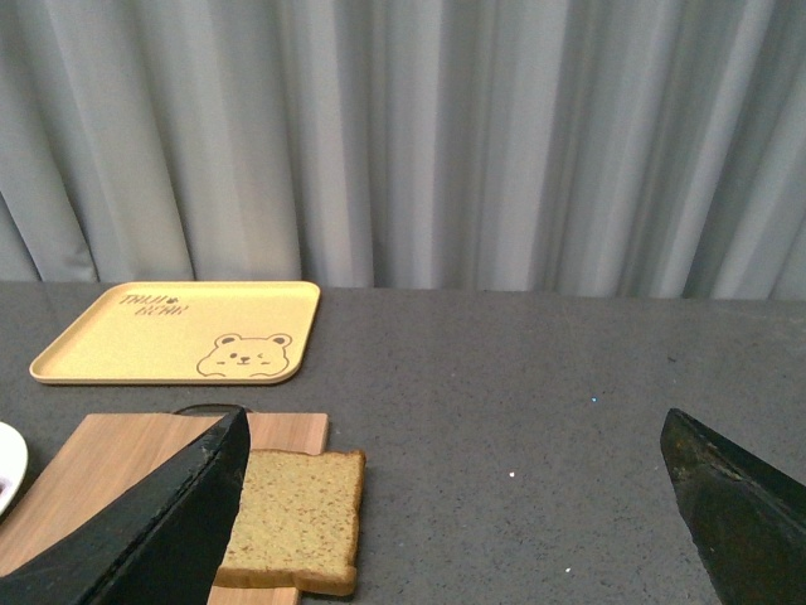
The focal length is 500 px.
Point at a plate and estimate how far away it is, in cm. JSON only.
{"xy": [149, 333], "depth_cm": 64.0}
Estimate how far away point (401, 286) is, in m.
0.786
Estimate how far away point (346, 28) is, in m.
0.588
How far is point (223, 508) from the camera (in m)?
0.087
